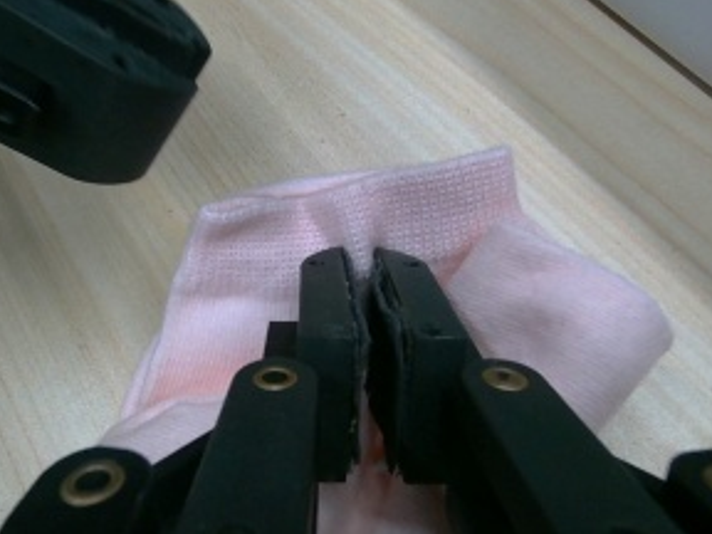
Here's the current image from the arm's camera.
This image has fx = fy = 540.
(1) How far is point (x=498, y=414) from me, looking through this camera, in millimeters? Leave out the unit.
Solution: 62
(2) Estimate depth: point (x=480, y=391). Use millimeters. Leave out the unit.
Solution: 66
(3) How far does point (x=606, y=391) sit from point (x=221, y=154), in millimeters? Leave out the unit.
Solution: 106
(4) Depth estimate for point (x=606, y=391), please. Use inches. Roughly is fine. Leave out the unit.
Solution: 3
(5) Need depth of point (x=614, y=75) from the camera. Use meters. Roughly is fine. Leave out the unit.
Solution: 0.15
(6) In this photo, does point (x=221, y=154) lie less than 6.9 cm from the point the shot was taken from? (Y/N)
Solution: N
